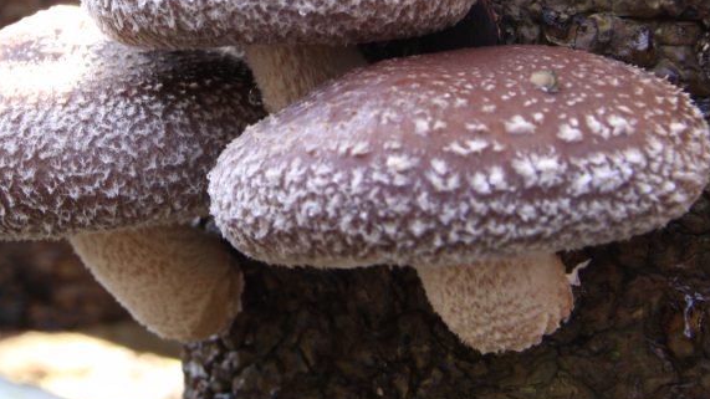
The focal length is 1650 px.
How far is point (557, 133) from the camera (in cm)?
18.1
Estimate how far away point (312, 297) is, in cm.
24.9
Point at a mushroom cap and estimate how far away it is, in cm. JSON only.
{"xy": [461, 159], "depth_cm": 18.0}
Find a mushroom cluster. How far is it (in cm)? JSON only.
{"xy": [327, 136], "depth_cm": 18.7}
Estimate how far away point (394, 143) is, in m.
0.18
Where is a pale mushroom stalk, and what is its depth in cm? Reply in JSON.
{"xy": [165, 277], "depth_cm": 24.4}
